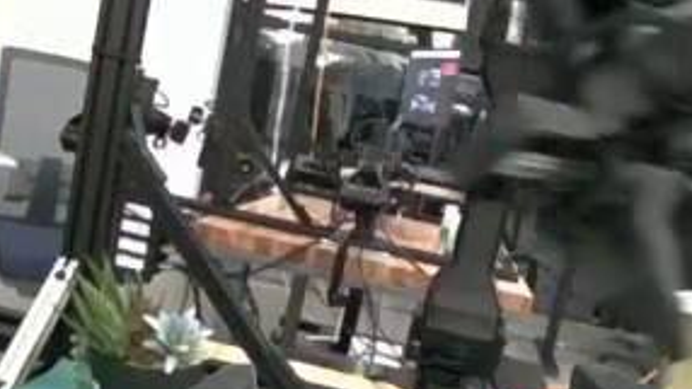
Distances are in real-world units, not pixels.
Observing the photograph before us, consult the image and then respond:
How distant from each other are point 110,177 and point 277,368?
0.748 ft

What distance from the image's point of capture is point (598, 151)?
0.326 metres

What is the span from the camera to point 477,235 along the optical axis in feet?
2.278

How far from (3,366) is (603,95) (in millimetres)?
518

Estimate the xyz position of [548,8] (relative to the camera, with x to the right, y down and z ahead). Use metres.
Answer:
(0.089, -0.081, 0.351)

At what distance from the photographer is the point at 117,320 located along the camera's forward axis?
63.2 cm

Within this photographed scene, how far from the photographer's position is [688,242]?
0.335 m

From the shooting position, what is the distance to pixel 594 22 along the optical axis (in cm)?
34.6

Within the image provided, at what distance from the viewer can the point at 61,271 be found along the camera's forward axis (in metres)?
0.651

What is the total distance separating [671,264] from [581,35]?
0.107 m

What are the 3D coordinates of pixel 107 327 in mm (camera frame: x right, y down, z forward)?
(-194, 109, 636)

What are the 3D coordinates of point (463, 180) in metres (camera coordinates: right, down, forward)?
(0.045, -0.005, 0.300)

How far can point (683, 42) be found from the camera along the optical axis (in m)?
0.319

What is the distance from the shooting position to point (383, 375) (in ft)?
2.653

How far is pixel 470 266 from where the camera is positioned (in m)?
0.696
